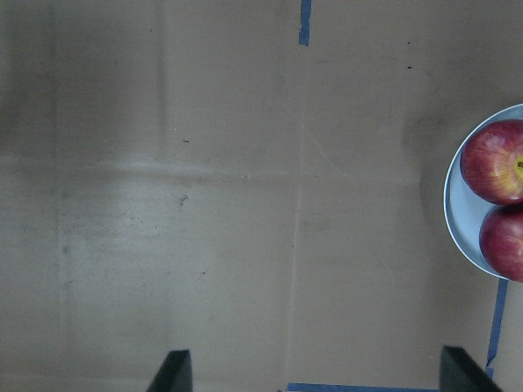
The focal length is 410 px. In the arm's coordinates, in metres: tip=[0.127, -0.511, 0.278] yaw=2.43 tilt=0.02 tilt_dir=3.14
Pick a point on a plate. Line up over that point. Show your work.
Plate: at (466, 210)
Where the gripper would land: (292, 243)
Offset right in the image ≈ 0.180 m
Offset up in the image ≈ 0.033 m
Image right, in the arm's axes = (cos(yaw), sin(yaw)) = (cos(2.43), sin(2.43)) = (-0.757, 0.653)
Image up, in the arm's axes = (-sin(yaw), cos(yaw)) = (-0.653, -0.757)
Move = offset right * image right + offset up * image up = 0.180 * (-0.757, 0.653) + 0.033 * (-0.653, -0.757) = (-0.158, 0.093) m
Target = tip + move = (0.127, -0.511) + (-0.158, 0.093) = (-0.031, -0.418) m
Distance to move = sqrt((-0.158)^2 + 0.093^2) = 0.183 m
Lined up before moving (within 0.02 m)? 0.183 >= 0.02, so no
